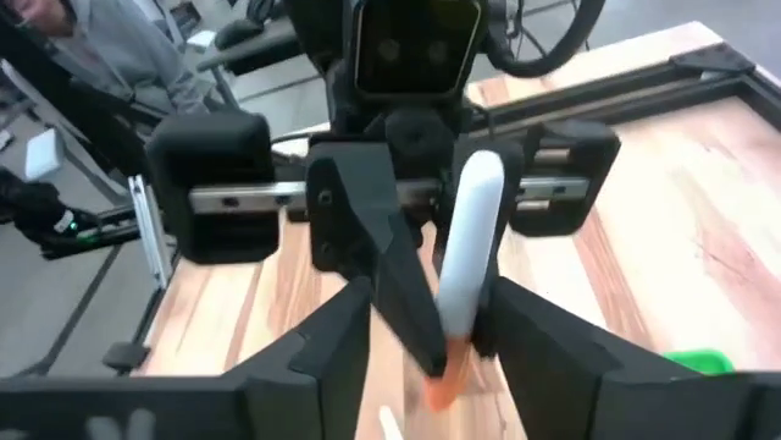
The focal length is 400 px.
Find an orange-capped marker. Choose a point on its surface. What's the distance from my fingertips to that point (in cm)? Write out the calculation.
Where the fingertips would meet: pixel (430, 289), depth ≈ 10.9 cm
Orange-capped marker: pixel (481, 183), depth ≈ 9.0 cm
Ahead = object depth - fingertip depth = 9.0 - 10.9 = -1.9 cm
Right of the fingertips ≈ 1.0 cm
Down from the fingertips ≈ -2.7 cm
Total distance = √(ahead² + right² + down²) = √((-1.9)² + 1.0² + (-2.7)²) = 3.4 cm
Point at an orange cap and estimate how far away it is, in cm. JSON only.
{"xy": [443, 389], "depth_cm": 11.2}
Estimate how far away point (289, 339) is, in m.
0.071
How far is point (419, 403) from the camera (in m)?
0.329
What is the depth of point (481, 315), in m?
0.107
